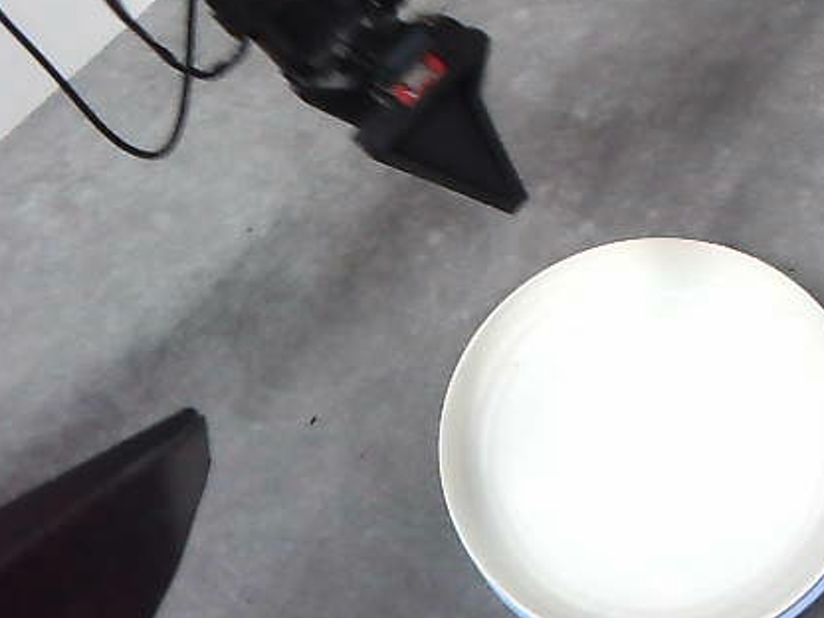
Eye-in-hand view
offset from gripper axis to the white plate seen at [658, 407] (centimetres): 6.2 to the right, then 17.7 down
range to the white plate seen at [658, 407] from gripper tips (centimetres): 33.6
